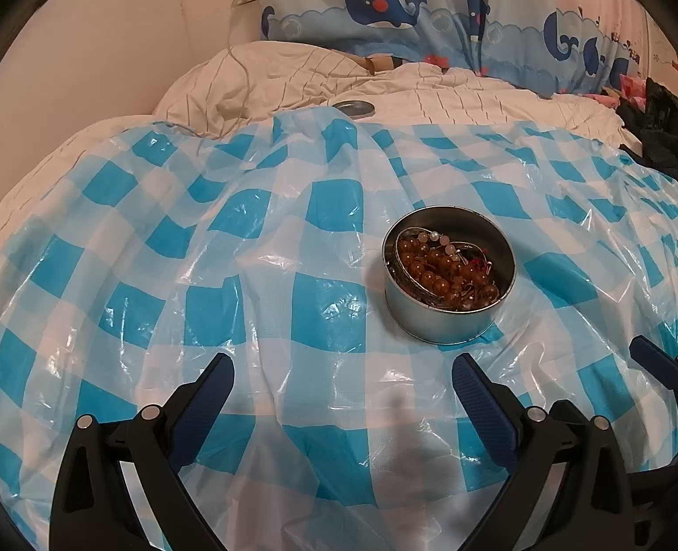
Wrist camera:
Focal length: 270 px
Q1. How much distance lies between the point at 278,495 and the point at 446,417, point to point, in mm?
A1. 113 mm.

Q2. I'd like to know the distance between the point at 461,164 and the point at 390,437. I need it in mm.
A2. 330 mm.

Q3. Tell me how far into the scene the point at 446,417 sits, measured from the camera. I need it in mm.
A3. 147 mm.

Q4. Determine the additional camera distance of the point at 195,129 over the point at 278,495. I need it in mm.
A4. 373 mm.

